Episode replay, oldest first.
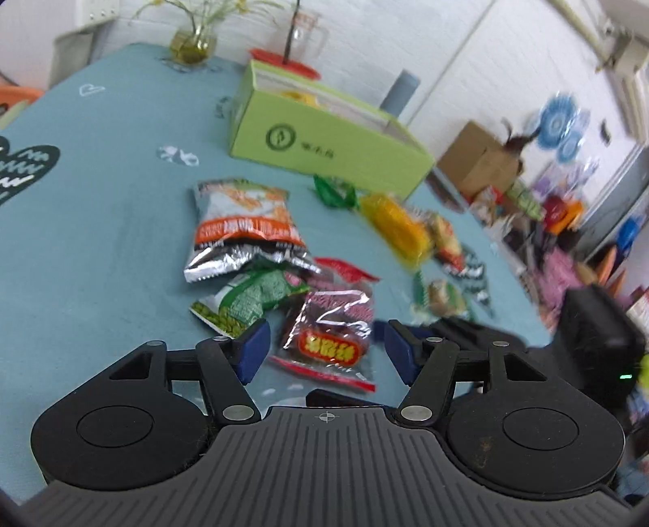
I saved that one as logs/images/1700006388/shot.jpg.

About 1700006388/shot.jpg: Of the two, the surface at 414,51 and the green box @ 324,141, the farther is the surface at 414,51.
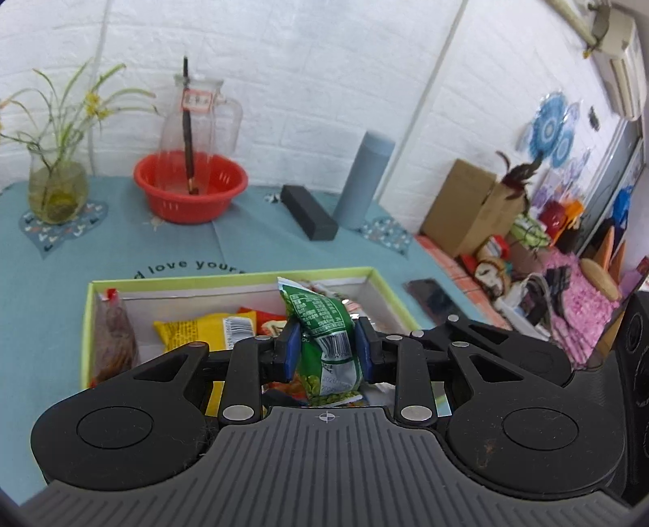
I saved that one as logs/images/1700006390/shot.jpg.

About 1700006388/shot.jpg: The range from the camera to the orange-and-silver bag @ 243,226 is 0.20 m.
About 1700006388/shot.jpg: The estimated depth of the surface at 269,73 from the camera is 0.40 m.
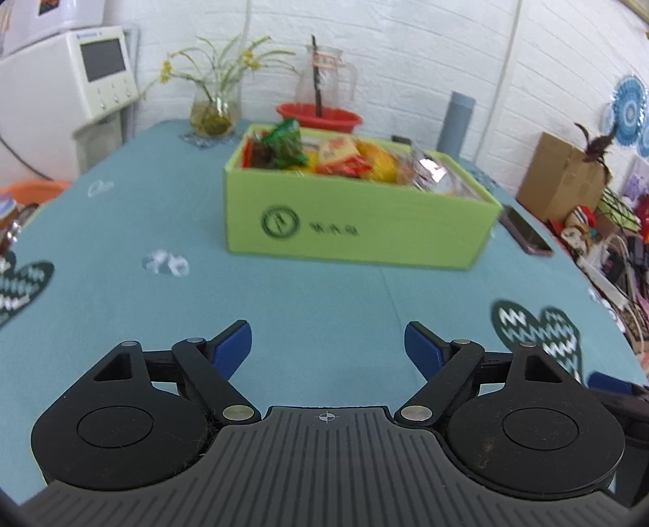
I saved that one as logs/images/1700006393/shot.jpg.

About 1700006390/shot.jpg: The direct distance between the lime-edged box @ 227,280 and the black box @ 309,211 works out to 0.29 m.
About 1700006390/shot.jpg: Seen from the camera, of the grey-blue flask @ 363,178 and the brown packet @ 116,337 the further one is the grey-blue flask.
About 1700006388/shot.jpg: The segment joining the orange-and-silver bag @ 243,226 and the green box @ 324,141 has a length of 0.20 m.
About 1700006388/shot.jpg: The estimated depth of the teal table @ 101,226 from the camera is 0.18 m.
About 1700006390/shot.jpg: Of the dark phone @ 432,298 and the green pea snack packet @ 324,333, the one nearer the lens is the green pea snack packet.
